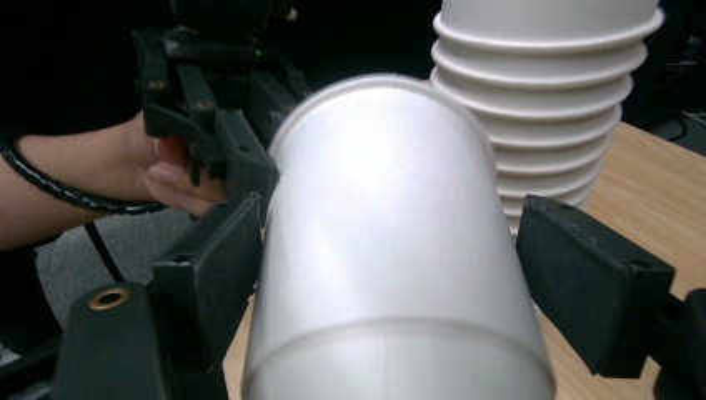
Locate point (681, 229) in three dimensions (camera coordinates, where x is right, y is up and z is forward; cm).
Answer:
(33.6, -3.0, 36.7)

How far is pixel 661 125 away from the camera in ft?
5.233

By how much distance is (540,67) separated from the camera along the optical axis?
140 millimetres

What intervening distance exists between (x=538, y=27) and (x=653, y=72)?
1686 mm

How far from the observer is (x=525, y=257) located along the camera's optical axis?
0.096 meters

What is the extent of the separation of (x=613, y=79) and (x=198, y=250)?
0.534 ft

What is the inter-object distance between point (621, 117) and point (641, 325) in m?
1.810

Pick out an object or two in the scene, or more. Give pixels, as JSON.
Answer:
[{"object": "single white paper cup", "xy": [383, 250]}]

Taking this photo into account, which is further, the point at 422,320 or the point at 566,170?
the point at 566,170

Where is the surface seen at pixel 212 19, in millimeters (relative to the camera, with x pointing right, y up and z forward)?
(-75, 97, 193)

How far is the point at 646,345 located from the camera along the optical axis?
2.74 inches

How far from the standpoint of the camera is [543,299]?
90mm

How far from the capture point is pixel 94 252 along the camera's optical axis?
1.322 metres

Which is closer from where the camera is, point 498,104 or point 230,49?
point 498,104

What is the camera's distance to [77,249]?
4.407 feet

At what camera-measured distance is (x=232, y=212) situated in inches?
3.18

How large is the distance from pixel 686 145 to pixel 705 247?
1.550 metres

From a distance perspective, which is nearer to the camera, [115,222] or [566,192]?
[566,192]
